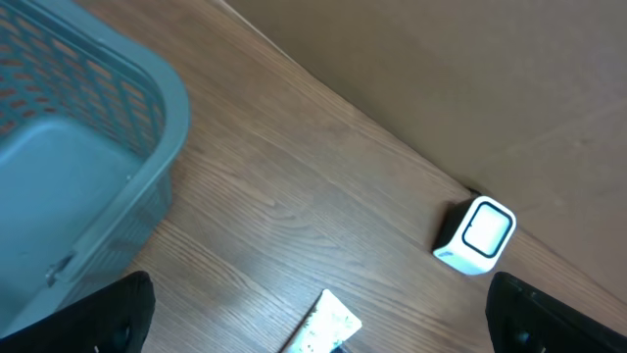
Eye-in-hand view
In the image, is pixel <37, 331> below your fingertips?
Yes
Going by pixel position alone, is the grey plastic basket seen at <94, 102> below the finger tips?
No
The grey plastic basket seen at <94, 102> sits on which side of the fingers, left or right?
Left
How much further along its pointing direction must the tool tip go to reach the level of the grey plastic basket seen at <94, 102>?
Roughly 0.302 meters
